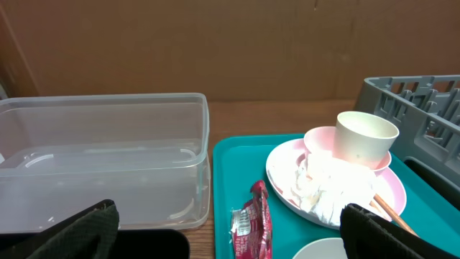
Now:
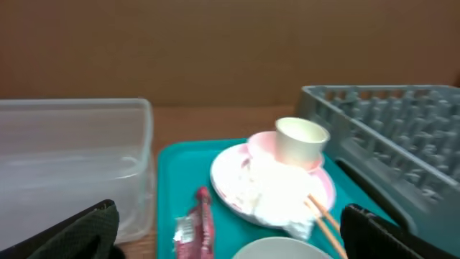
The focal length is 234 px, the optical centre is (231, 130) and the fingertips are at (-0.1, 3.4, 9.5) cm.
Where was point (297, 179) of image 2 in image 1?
[360, 178]
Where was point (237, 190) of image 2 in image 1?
[294, 186]
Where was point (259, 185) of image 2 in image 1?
[318, 183]
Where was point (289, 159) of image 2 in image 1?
[351, 156]
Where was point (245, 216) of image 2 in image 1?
[303, 214]
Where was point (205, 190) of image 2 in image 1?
[261, 184]
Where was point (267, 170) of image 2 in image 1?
[326, 166]
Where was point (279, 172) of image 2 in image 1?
[339, 169]
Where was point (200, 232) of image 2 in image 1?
[258, 226]
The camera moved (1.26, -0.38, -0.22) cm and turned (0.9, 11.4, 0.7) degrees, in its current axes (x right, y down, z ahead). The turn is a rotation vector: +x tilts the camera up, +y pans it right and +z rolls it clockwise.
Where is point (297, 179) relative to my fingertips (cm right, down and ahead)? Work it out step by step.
In image 1: (360, 178)
Lens distortion: small
Without the rotation = (360, 178) rotated by (-0.9, -11.4, -0.7) degrees = (305, 177)
Shift in x = 305 - 297 = 8 px, too small to triangulate
Depth ≈ 31.7 cm
Right of the camera ≈ 9.1 cm
Down from the camera ≈ 6.6 cm
From the fingertips = (right, down, depth) - fingertips = (9.1, 6.6, 31.7) - (-0.1, 3.4, 9.5) = (9.2, 3.2, 22.2) cm
Between the fingers? no
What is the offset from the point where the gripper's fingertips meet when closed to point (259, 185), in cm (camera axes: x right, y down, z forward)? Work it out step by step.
In image 1: (318, 183)
Lens distortion: small
Without the rotation = (318, 183) rotated by (-0.9, -11.4, -0.7) degrees = (269, 183)
Shift in x = 269 - 259 = 10 px
Pixels from centre = 269 - 231 = 38 px
Depth = (focal length · move right - pixels from centre · move ahead) / shift = (234 · 1.26 - 38 · (-0.22)) / 10 = (294.84 - (-8.36)) / 10 = 303.2 / 10 = 30.3 cm
Right of the camera = (x - centre x) · depth / focal length = (259 - 231) · 30.3 / 234 = 3.6 cm
Down from the camera = (y - centre y) · depth / focal length = (185 - 130) · 30.3 / 234 = 7.1 cm
From the fingertips = (right, down, depth) - fingertips = (3.6, 7.1, 30.3) - (-0.1, 3.4, 9.5) = (3.7, 3.7, 20.8) cm
Between the fingers? no
